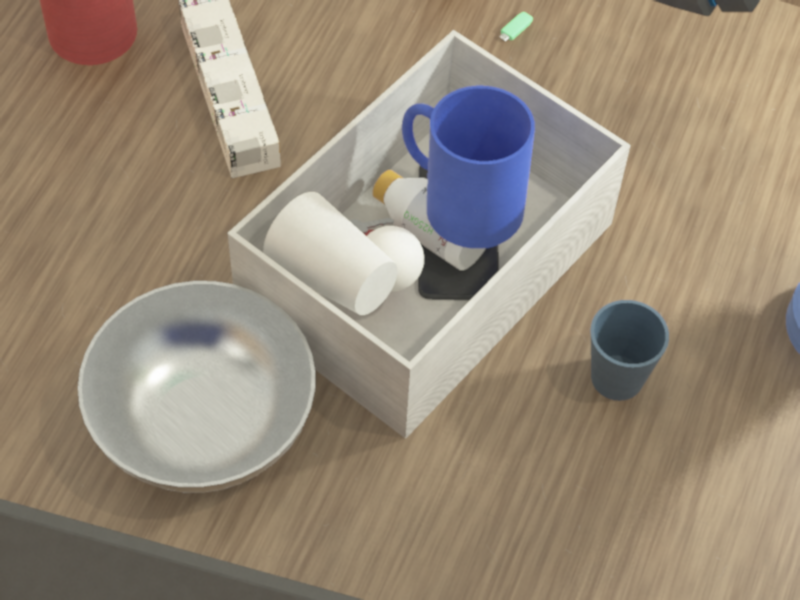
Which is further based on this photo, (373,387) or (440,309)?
(440,309)

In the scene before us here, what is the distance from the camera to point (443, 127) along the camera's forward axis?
1421 mm

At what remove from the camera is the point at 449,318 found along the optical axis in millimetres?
1482

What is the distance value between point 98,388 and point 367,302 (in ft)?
0.788

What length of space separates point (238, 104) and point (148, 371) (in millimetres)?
285

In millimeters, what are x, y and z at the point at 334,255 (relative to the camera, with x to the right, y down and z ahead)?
(-54, -37, 1354)

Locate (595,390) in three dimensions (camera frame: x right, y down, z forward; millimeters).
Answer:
(172, 80, 1450)

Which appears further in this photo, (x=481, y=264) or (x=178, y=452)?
(x=481, y=264)

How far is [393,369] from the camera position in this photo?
134.0 centimetres

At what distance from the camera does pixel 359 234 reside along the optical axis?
1.373 m

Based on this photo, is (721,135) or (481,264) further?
(721,135)

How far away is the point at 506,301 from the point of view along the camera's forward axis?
1.421 m

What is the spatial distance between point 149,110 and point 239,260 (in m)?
0.270

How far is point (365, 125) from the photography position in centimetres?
146.6

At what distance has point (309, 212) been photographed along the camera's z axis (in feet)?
4.502

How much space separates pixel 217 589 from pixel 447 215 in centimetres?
65.3

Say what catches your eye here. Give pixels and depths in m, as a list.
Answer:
- cup (330, 254): 1.355 m
- bowl (197, 386): 1.436 m

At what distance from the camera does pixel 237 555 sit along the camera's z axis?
4.454 ft
